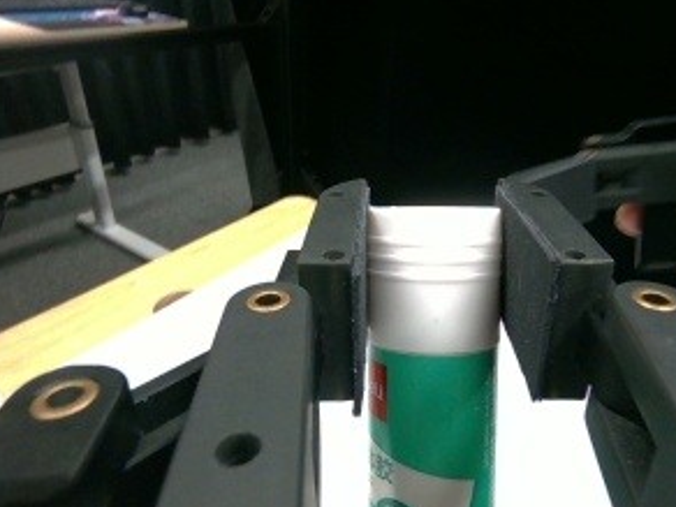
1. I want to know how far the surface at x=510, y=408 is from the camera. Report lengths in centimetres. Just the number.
34.2
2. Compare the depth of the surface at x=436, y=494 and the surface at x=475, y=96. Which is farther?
surface at x=475, y=96
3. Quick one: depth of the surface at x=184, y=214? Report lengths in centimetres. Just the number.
194.8
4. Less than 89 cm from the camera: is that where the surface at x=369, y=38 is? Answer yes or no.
no
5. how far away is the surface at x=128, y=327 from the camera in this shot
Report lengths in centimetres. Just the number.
42.6
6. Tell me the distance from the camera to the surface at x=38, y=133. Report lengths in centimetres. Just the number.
162.4
